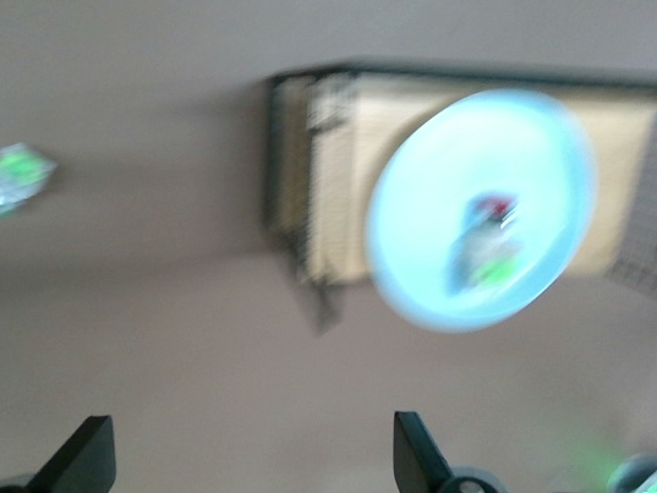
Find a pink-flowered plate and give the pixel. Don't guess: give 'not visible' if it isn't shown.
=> not visible
